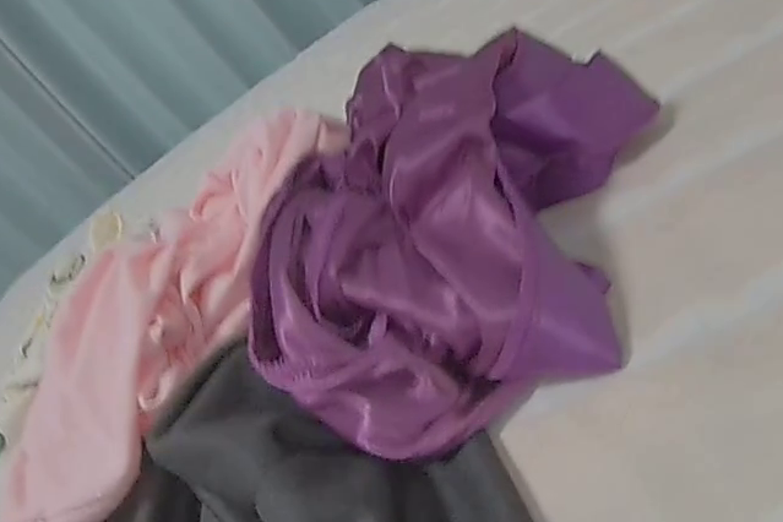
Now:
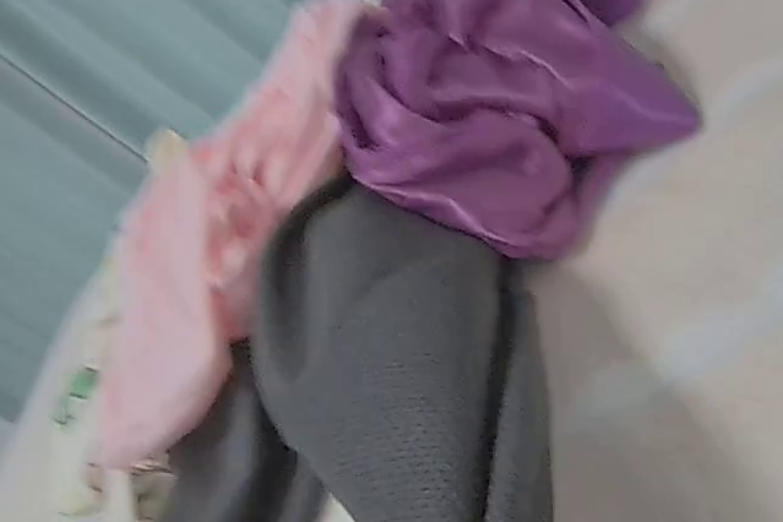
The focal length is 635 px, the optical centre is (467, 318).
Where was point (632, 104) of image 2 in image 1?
[557, 330]
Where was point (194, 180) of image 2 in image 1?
[131, 289]
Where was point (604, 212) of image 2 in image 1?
[515, 424]
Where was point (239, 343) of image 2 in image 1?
[149, 459]
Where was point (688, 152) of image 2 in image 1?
[609, 387]
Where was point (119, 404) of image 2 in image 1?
[22, 490]
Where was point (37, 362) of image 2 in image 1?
out of view
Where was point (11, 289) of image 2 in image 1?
out of view
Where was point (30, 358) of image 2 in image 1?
out of view
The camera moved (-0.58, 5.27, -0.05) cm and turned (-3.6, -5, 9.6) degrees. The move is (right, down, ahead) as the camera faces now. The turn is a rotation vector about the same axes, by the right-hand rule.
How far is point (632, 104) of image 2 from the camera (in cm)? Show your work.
Same point in image 1: (557, 330)
Lens distortion: too large to triangulate
Depth ≈ 19.3 cm
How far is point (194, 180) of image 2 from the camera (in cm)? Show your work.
Same point in image 1: (131, 289)
Lens distortion: too large to triangulate
Depth ≈ 25.9 cm
